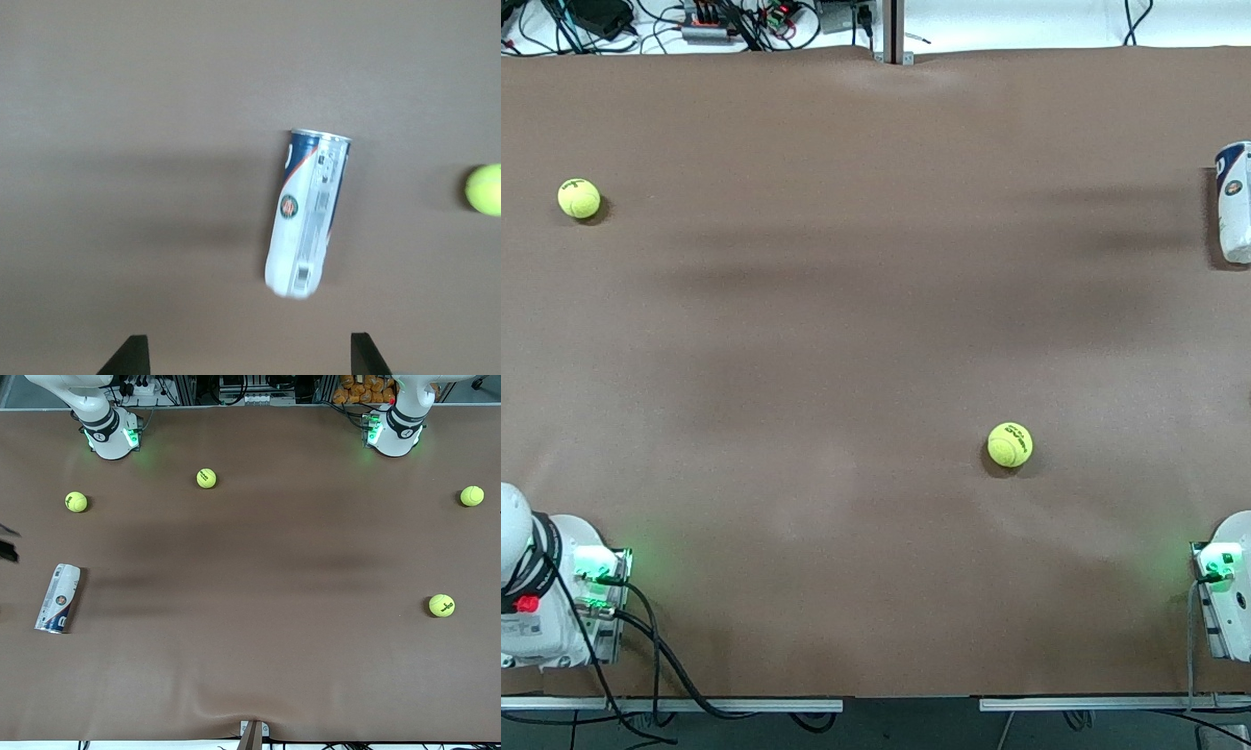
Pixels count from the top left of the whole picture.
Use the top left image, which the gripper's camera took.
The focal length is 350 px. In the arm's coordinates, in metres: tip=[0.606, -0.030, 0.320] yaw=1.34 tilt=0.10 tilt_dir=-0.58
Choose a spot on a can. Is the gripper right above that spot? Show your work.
Can: pixel (307, 213)
Spot straight below the gripper: (270, 208)
Gap right in the image ~ 0.045 m
Gap up in the image ~ 0.009 m
Image right, in the arm's axes = (cos(yaw), sin(yaw)) = (cos(1.34), sin(1.34)) = (0.229, 0.973)
Image up, in the arm's axes = (-sin(yaw), cos(yaw)) = (-0.973, 0.229)
Move = gap right * image right + gap up * image up = 0.045 * (0.229, 0.973) + 0.009 * (-0.973, 0.229) = (0.002, 0.046) m
Goal = tip + move = (0.606, -0.030) + (0.002, 0.046) = (0.608, 0.016) m
Distance to move = sqrt(0.002**2 + 0.046**2) = 0.046 m
Lined up (within 0.02 m)? 0.046 >= 0.02, so no
